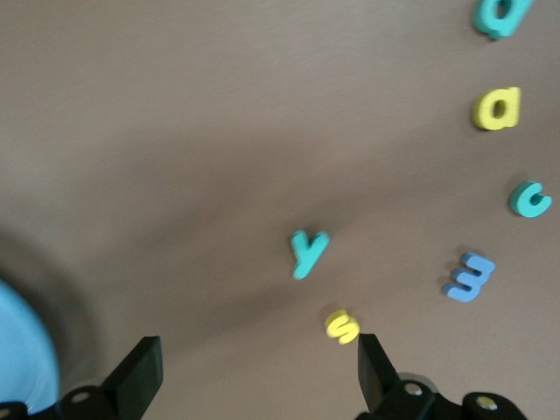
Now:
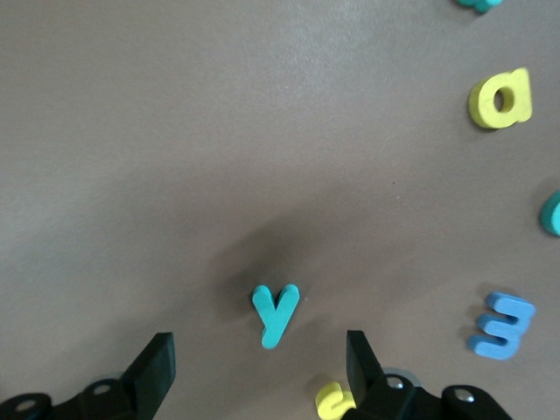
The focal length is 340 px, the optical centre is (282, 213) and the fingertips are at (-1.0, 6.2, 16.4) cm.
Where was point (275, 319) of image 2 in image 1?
[307, 257]
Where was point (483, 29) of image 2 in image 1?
[493, 52]
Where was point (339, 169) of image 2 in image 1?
[369, 147]
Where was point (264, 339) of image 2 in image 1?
[296, 271]
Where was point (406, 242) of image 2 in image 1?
[410, 209]
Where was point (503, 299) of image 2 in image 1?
[473, 258]
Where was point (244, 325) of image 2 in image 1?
[280, 260]
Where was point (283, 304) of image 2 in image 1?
[315, 245]
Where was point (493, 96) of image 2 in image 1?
[490, 105]
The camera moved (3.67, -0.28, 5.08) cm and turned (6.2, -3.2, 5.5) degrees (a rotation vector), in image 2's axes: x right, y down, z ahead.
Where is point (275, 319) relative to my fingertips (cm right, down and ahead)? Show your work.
Match in image 1: (307, 257)
Lens distortion: small
Without the rotation = (307, 257) rotated by (-6.2, 3.2, -5.5) degrees = (333, 292)
Shift in x = 333 - 275 = 58 px
Pixels from centre = 333 - 282 = 51 px
Depth = (focal length × move right - pixels from centre × move ahead) / shift = (340 × 3.67 - 51 × 5.08) / 58 = (1247.8 - 259.08) / 58 = 988.72 / 58 = 17.0 cm
Right of the camera = (x - centre x) × depth / focal length = (275 - 282) × 17.0 / 340 = -0.3 cm
Down from the camera = (y - centre y) × depth / focal length = (319 - 213) × 17.0 / 340 = 5.3 cm
From the fingertips = (right, down, depth) - fingertips = (-0.3, 5.3, 17.0) - (-1.0, 6.2, 16.4) = (0.7, -0.9, 0.6) cm
Between the fingers? maybe
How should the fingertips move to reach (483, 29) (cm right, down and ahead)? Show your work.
Match in image 1: (493, 52)
Lens distortion: small
Without the rotation = (493, 52) rotated by (-6.2, 3.2, -5.5) degrees = (495, 71)
Shift in y = 71 - 29 = 42 px
Pixels from centre = 71 - 213 = -142 px
Depth = (focal length × move down - pixels from centre × move ahead) / shift = (340 × (-0.28) - (-142) × 5.08) / 42 = (-95.2 - (-721.36)) / 42 = 626.16 / 42 = 14.9 cm
Right of the camera ≈ 8.9 cm
Down from the camera ≈ -8.2 cm
From the fingertips = (right, down, depth) - fingertips = (8.9, -8.2, 14.9) - (-1.0, 6.2, 16.4) = (9.9, -14.4, -1.5) cm
Between the fingers? no
